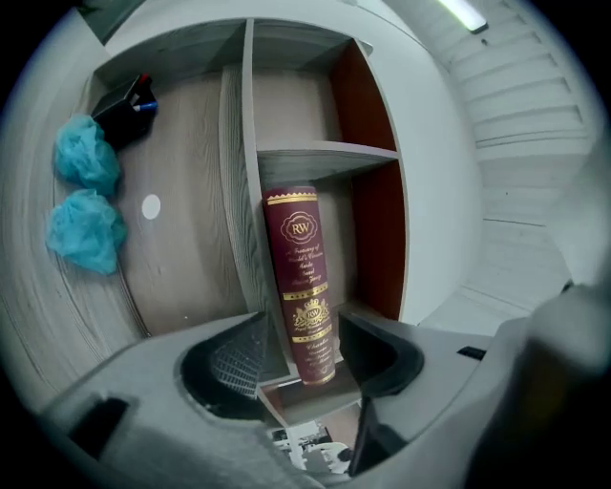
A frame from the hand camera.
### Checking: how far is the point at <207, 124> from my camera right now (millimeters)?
197 millimeters.

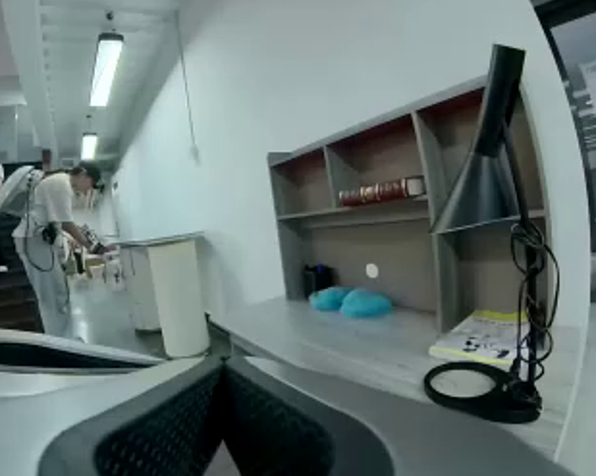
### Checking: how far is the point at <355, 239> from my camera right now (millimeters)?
1048 millimeters.

